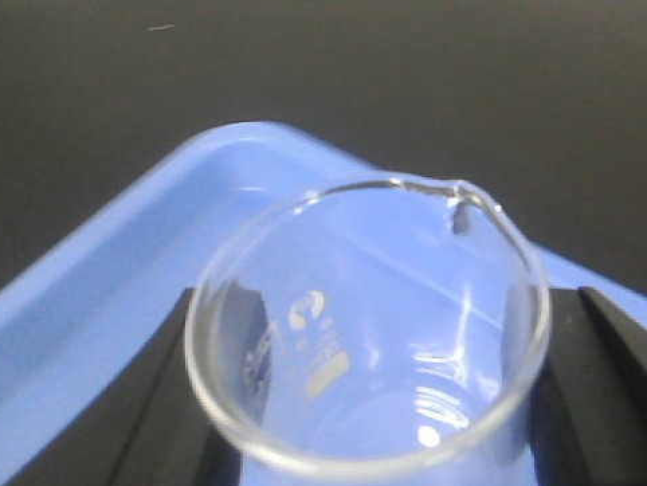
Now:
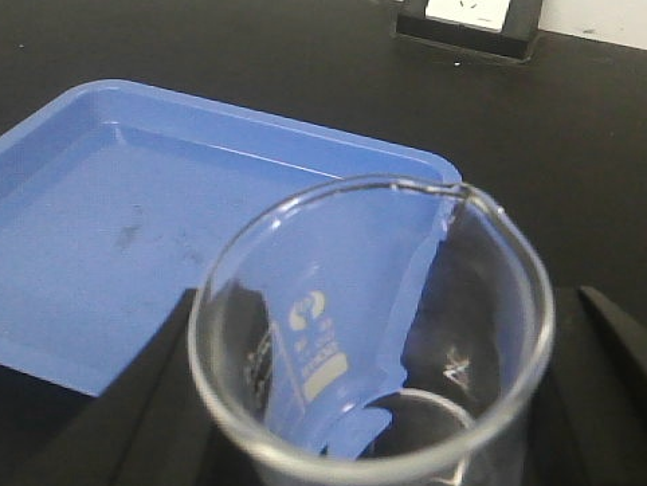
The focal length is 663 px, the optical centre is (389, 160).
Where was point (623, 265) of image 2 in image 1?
out of view
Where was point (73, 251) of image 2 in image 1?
hidden
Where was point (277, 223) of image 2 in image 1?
moved
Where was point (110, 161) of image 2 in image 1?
hidden
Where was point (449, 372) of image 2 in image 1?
moved
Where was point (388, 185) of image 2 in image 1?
moved
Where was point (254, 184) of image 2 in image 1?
hidden
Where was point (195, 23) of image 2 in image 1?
[392, 2]
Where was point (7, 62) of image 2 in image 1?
[139, 51]
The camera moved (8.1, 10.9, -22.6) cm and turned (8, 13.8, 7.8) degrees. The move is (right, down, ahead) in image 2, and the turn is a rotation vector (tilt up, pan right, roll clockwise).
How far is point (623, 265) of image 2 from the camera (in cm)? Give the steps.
Match in image 1: out of view, so can't triangulate
Estimated depth: about 46.8 cm
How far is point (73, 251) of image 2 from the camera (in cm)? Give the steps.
Match in image 1: hidden, so can't triangulate
Estimated depth: about 43.6 cm
